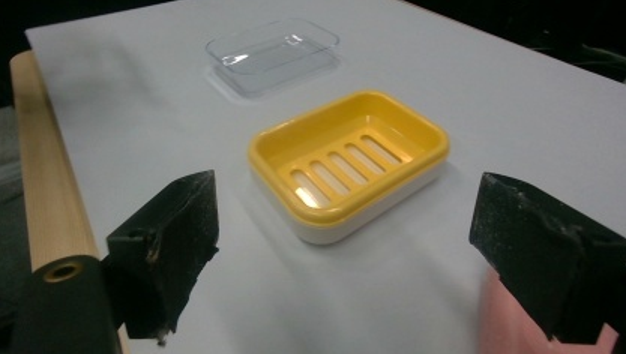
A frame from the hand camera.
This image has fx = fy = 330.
**how far away is pixel (17, 108) from the camera in this shot
Report lengths in centimetres.**
33.2

**Camera-to-pixel (506, 53) range, in centimetres?**
40.0

**How far off is pixel (401, 174) from whoever took this picture, in centimetres?**
20.8

**Depth-wise, pixel (353, 27) or pixel (108, 11): which comes first?**
pixel (353, 27)

